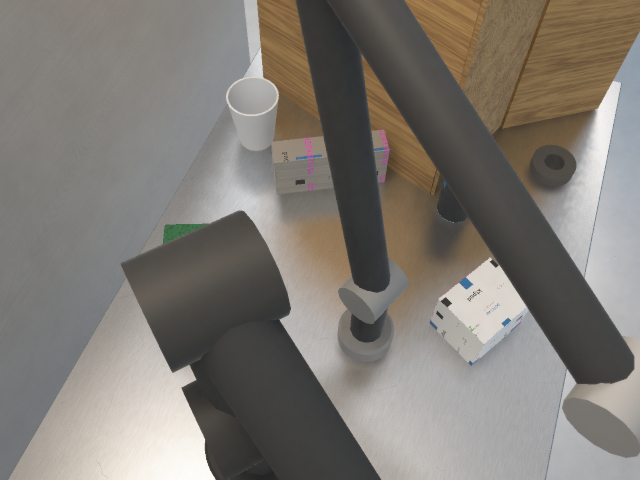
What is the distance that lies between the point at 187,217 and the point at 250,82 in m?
0.23

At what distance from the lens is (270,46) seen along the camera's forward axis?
3.610 feet

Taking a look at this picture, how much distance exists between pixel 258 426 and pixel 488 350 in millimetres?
438

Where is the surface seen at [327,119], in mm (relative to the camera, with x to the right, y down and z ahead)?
(7, -105, 591)

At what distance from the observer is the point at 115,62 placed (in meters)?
0.99

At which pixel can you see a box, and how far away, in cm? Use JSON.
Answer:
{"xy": [478, 311], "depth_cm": 88.2}

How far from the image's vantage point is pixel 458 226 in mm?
1043

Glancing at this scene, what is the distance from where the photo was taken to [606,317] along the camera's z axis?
0.47 meters

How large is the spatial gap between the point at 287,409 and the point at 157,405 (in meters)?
0.36

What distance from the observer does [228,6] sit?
1310 mm

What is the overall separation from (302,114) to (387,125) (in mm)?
189

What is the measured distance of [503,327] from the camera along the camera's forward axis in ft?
2.86

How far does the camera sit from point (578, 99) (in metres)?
1.13

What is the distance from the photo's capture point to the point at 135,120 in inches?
43.20

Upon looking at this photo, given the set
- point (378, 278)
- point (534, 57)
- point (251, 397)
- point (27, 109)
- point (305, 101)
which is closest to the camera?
point (251, 397)

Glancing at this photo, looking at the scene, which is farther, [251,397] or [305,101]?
[305,101]

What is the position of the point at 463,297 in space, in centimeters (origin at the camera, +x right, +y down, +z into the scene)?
(18.9, 7.6, 89.2)

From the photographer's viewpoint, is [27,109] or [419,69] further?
[27,109]
